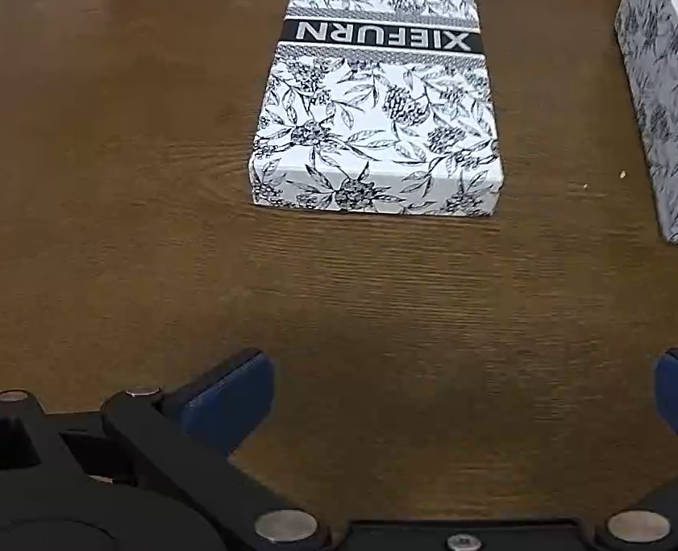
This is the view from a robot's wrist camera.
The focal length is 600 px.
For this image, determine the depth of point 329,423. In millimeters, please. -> 317 mm
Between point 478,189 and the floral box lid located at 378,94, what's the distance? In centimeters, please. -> 10 cm
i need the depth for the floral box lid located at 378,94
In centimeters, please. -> 39 cm
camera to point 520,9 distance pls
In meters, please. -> 0.52 m
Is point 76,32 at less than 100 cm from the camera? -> Yes
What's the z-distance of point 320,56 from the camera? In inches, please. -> 16 in
